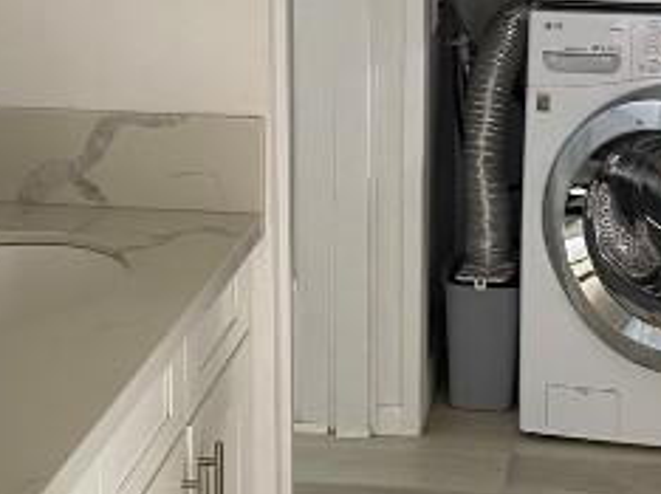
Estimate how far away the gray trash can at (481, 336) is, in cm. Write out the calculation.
Edges: (481, 280), (481, 413)
Real size ≈ 31.9 cm
Size in pixels = 413 − 280 = 133 px
Focal length ≈ 1720 px
Depth = focal length × real size / size in pixels = 1720 × 31.9 / 133 = 412.5 cm
